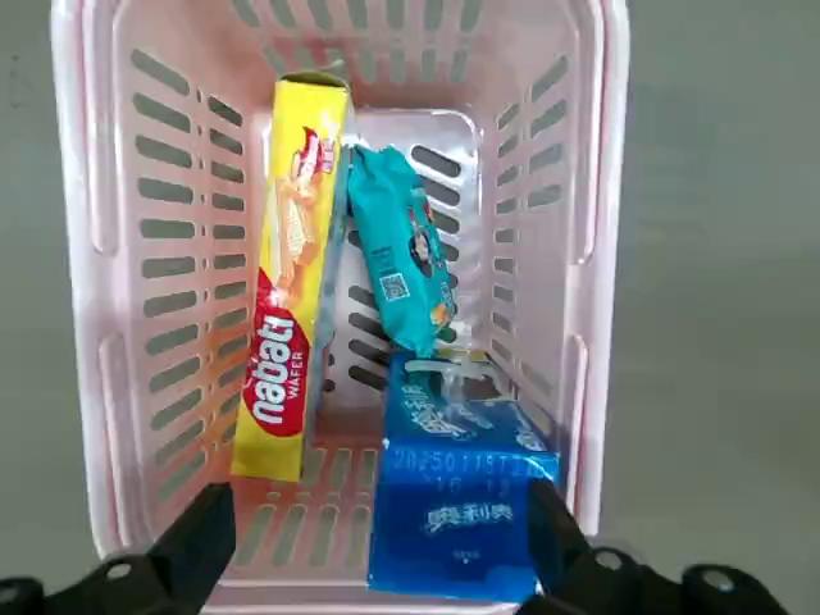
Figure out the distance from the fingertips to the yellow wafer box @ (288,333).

about 10.5 cm

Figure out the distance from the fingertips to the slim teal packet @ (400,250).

about 15.4 cm

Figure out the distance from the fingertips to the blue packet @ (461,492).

about 2.7 cm

